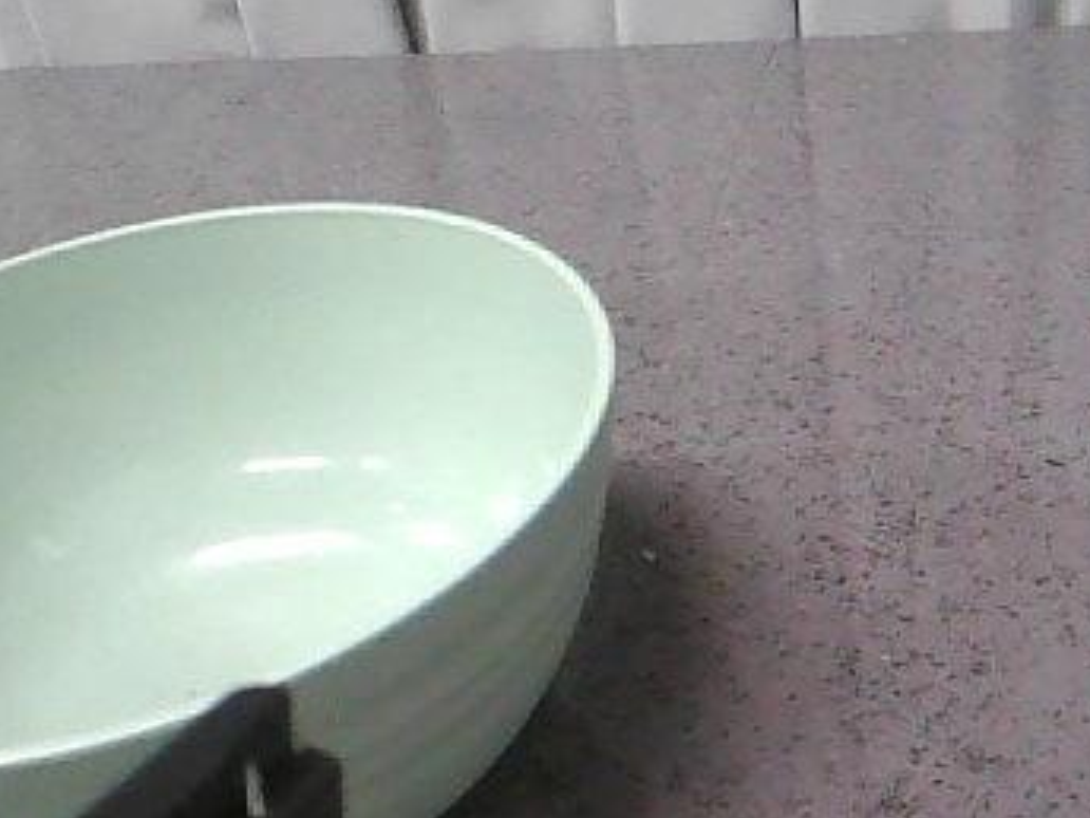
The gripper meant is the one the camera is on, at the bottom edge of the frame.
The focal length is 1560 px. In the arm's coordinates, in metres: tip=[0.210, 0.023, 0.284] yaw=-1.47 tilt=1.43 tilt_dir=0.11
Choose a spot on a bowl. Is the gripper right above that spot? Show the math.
Bowl: pixel (128, 473)
Going straight down, the gripper lands: below the picture
Offset right in the picture ≈ -0.174 m
Offset up in the picture ≈ 0.257 m
Picture right, in the arm's axes = (cos(yaw), sin(yaw)) = (cos(-1.47), sin(-1.47)) = (0.101, -0.995)
Picture up, in the arm's axes = (-sin(yaw), cos(yaw)) = (0.995, 0.101)
Move = offset right * picture right + offset up * picture up = -0.174 * (0.101, -0.995) + 0.257 * (0.995, 0.101) = (0.238, 0.199) m
New position = tip + move = (0.210, 0.023) + (0.238, 0.199) = (0.448, 0.222) m
Length of the move = sqrt(0.238^2 + 0.199^2) = 0.310 m
Lined up (within 0.02 m)? 0.310 >= 0.02, so no
